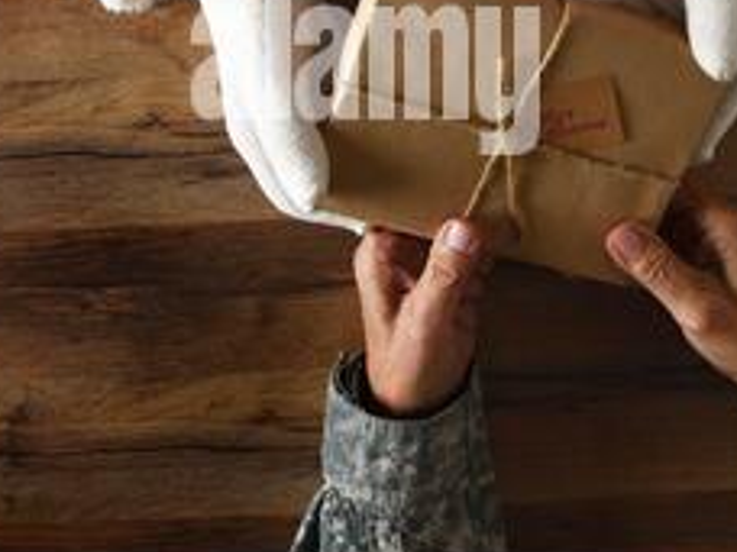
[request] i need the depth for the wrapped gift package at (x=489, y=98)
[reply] I'd say 116.4 centimeters.
